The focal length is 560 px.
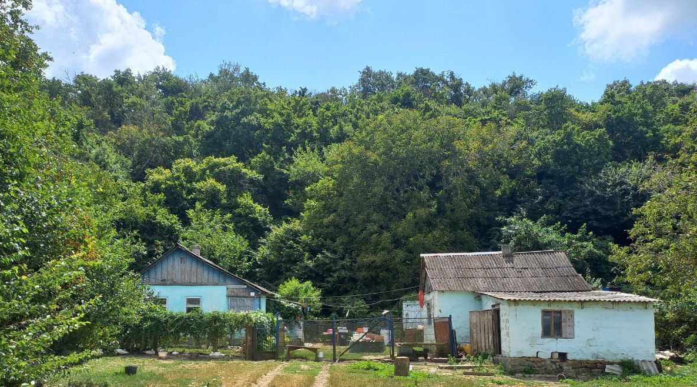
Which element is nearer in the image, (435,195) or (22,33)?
(22,33)

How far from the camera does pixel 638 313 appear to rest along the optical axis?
66.1ft

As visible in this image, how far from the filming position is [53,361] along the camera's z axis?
826 cm

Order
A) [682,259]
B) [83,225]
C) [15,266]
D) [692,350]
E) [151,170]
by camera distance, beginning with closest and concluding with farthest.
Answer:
[15,266]
[83,225]
[682,259]
[692,350]
[151,170]

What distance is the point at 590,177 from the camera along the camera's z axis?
44968 mm

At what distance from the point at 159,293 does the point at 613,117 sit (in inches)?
1491

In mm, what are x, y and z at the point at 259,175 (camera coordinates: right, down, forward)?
(-8510, -1715, 54157)

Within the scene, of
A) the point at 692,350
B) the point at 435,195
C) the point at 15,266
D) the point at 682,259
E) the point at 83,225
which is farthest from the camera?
the point at 435,195

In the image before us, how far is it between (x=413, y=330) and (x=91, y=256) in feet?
52.0

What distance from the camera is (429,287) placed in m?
28.0

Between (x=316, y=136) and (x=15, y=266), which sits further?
(x=316, y=136)

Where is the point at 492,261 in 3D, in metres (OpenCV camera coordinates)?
(7.13, 3.35, 27.70)

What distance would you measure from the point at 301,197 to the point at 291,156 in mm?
6954

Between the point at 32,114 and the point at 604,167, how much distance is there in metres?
40.3

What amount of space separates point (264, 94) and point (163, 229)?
25642 mm

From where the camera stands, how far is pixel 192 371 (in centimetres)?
1822

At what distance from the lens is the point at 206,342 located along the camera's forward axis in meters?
25.3

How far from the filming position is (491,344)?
845 inches

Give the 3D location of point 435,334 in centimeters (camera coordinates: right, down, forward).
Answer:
(364, 586, 2338)

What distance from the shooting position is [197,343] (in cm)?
2526

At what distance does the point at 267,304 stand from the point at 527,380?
19.9 metres

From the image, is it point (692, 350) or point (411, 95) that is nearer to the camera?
point (692, 350)

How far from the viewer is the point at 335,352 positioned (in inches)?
916
